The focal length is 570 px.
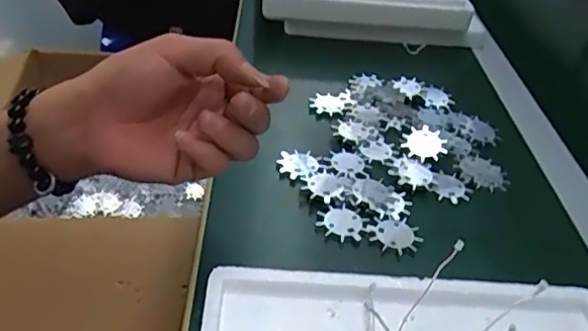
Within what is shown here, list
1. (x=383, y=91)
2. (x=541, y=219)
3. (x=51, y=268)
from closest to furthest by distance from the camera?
1. (x=541, y=219)
2. (x=383, y=91)
3. (x=51, y=268)

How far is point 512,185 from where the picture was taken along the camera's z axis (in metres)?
0.49

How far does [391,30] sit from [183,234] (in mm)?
360

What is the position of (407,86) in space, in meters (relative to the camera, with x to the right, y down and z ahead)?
(0.120, -0.083, 0.600)

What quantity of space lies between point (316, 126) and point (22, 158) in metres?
0.28

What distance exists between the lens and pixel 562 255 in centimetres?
43.4

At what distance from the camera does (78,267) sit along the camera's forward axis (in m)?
0.70

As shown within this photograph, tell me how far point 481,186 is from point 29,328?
51.6 cm

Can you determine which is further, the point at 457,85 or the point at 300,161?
the point at 457,85

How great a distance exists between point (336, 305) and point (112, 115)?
0.18 m

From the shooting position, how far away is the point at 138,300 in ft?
2.24

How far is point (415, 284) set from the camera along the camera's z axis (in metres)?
0.36

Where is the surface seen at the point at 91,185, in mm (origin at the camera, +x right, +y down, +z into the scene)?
(-322, 32, 910)

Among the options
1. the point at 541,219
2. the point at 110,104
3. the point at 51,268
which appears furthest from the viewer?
the point at 51,268

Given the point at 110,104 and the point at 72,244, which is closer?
the point at 110,104

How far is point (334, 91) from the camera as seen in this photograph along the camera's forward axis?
0.59m

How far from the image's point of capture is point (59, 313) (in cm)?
66.5

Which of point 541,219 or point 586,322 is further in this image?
point 541,219

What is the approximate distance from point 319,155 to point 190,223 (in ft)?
0.96

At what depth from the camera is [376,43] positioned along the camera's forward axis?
2.315ft

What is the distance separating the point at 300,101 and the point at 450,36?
0.792 ft

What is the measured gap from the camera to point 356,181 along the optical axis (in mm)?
470

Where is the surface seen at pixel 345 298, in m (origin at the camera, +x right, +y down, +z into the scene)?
(0.033, 0.083, 0.359)
